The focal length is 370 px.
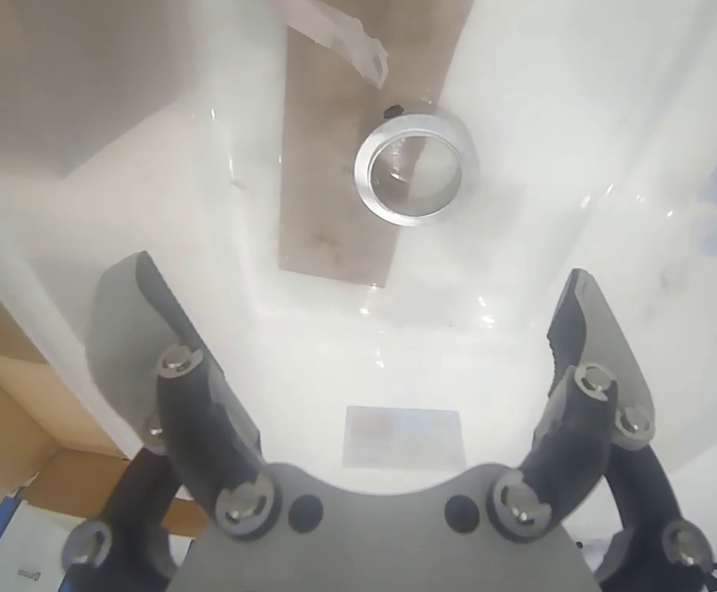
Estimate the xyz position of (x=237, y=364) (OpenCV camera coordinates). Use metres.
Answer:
(-0.091, 0.051, 0.292)

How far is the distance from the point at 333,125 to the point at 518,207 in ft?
0.32

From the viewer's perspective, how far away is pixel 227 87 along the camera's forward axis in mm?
151

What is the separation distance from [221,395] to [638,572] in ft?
0.29

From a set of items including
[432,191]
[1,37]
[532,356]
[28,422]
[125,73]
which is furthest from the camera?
[28,422]

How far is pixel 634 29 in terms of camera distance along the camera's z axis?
0.11 metres

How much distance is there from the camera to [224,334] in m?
0.27

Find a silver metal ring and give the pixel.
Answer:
[410,172]

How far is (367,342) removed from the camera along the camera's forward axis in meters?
0.25

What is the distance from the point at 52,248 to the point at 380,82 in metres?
0.20

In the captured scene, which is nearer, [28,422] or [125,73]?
[125,73]

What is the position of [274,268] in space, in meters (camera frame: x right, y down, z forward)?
(-0.049, -0.016, 0.221)

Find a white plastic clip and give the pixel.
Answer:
[329,29]

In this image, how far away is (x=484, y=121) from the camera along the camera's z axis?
146 mm

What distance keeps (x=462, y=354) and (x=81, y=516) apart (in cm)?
43.8

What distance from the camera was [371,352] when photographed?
0.852 feet

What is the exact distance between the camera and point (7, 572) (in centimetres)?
341.8

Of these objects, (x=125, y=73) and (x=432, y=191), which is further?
(x=432, y=191)

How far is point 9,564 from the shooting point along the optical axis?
3449mm
